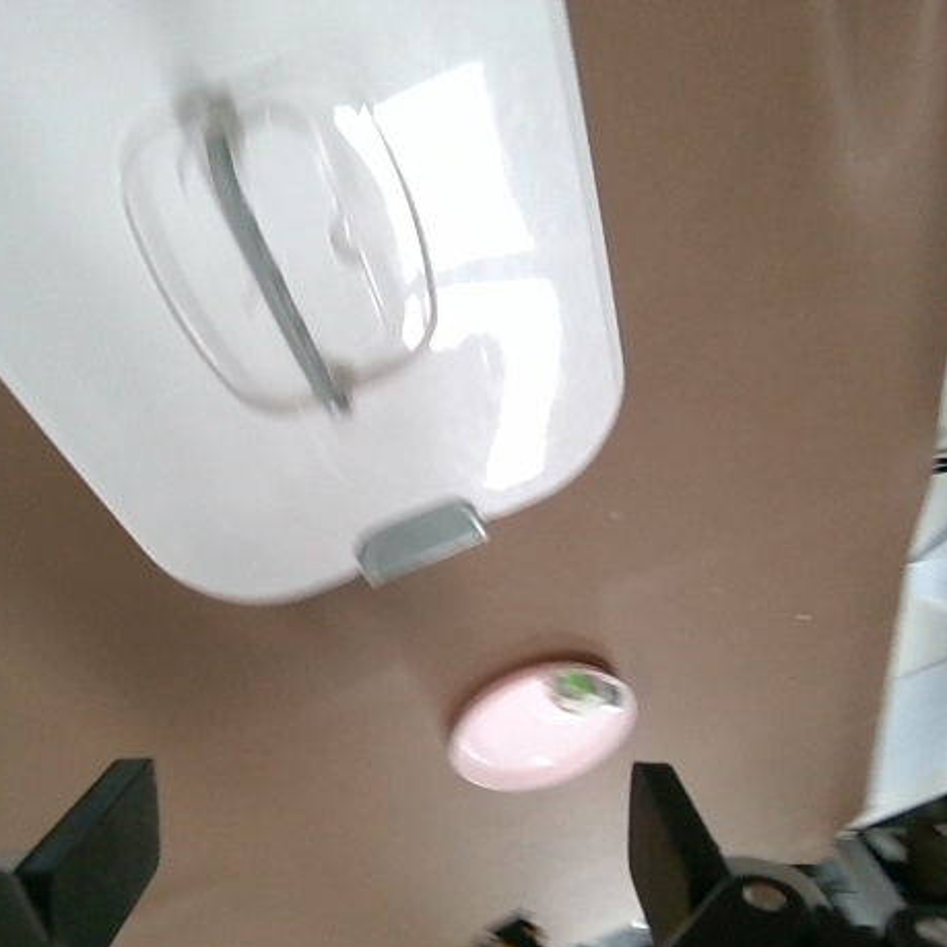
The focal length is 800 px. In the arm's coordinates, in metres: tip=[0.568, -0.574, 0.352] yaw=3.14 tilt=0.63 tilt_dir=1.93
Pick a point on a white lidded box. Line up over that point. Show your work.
White lidded box: pixel (296, 271)
Spot straight below the gripper: (286, 353)
Gap right in the image ≈ 0.008 m
Gap up in the image ≈ 0.033 m
Image right, in the arm's axes = (cos(yaw), sin(yaw)) = (cos(3.14), sin(3.14)) = (-1.000, 0.002)
Image up, in the arm's axes = (-sin(yaw), cos(yaw)) = (-0.002, -1.000)
Move = gap right × image right + gap up × image up = 0.008 × (-1.000, 0.002) + 0.033 × (-0.002, -1.000) = (-0.008, -0.033) m
Target = tip + move = (0.568, -0.574) + (-0.008, -0.033) = (0.560, -0.607) m
Distance to move = √((-0.008)² + (-0.033)²) = 0.034 m
Lined up before the move (within 0.02 m)? 0.034 ≥ 0.02, so no
